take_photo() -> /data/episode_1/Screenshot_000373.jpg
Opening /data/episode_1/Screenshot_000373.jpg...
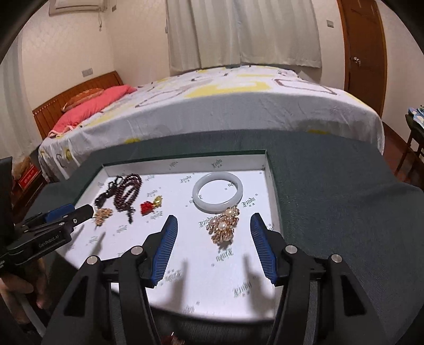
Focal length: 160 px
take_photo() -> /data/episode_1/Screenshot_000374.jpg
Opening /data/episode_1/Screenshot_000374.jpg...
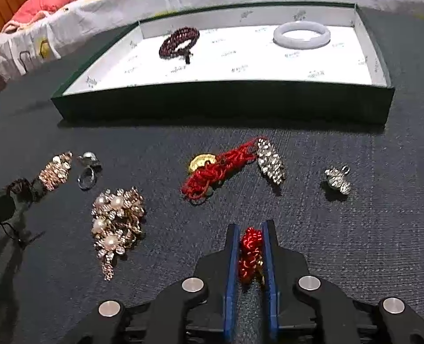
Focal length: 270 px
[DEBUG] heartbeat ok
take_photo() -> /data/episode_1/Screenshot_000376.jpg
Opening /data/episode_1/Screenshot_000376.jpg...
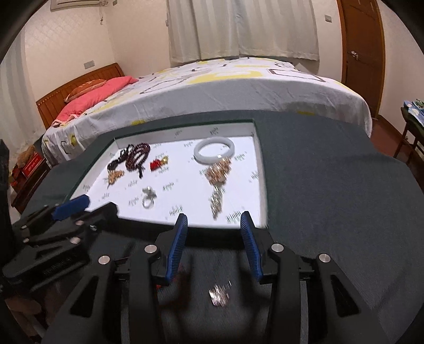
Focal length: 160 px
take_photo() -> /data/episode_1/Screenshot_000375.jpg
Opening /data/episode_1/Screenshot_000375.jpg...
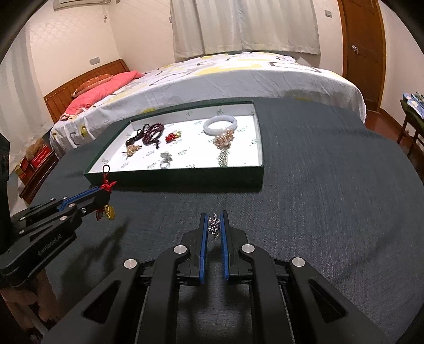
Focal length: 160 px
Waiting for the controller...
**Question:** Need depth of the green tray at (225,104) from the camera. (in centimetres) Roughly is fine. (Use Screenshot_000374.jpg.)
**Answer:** 20

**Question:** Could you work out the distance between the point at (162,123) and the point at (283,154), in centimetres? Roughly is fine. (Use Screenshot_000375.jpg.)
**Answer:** 30

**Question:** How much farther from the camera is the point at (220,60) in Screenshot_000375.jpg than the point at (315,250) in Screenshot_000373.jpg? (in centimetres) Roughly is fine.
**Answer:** 74

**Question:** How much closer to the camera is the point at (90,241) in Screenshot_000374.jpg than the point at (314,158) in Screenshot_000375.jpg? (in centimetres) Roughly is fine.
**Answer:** 5

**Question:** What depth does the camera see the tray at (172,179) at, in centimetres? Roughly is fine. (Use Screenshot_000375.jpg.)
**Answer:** 21

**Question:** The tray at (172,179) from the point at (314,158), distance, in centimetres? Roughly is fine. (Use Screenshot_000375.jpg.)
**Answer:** 21

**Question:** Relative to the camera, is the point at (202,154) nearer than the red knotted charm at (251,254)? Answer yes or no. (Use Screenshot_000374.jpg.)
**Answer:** no

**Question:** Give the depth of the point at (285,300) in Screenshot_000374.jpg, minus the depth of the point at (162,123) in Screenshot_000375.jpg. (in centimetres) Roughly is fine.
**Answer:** -31

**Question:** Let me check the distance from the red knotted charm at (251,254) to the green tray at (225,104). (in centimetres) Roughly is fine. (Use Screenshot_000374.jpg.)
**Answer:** 12

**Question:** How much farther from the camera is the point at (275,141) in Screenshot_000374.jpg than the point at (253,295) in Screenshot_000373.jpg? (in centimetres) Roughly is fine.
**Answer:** 7

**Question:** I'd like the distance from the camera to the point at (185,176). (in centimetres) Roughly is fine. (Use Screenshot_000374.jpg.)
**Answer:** 18

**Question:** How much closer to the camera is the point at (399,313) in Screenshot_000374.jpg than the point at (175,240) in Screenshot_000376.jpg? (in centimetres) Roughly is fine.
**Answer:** 3

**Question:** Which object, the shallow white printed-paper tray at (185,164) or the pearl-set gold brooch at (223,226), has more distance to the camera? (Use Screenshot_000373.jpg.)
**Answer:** shallow white printed-paper tray

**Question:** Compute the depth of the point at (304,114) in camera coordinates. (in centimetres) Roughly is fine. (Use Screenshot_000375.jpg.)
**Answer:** 33

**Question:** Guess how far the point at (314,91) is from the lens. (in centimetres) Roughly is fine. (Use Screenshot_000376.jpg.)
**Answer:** 36

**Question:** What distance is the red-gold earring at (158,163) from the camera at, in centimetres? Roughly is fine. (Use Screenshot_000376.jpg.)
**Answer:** 26

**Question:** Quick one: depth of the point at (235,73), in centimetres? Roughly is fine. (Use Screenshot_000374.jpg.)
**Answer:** 25

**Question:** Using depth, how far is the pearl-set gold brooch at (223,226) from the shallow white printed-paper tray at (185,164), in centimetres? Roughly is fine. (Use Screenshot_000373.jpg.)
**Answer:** 13

